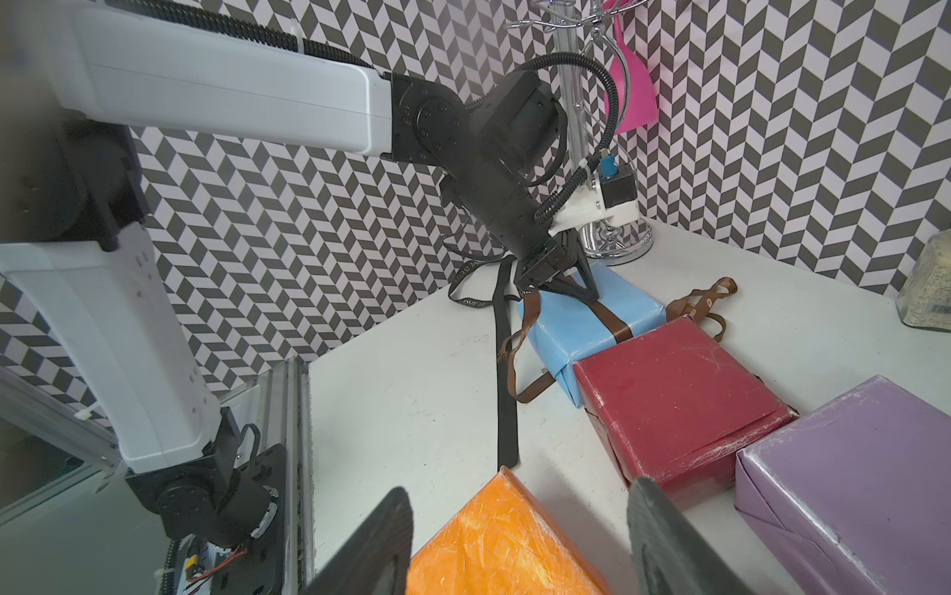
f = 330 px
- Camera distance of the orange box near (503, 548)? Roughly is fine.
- About 0.24 m from the camera.
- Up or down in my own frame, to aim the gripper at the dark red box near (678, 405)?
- Shift down.
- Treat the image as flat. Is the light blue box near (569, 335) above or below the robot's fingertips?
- The light blue box near (569, 335) appears above the robot's fingertips in the image.
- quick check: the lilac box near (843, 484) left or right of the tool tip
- The lilac box near (843, 484)? right.
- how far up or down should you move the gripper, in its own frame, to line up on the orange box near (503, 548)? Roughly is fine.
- It's 0.16 m down in the gripper's frame.
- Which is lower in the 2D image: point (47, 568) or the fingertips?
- Point (47, 568) is lower in the 2D image.
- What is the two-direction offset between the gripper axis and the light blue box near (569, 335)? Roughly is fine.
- Move 0.08 m right and 0.11 m down.
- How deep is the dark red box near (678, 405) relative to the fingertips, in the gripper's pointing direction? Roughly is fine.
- About 0.16 m along the axis.
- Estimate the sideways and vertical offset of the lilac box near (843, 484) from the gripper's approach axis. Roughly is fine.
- Move 0.22 m right and 0.10 m down.
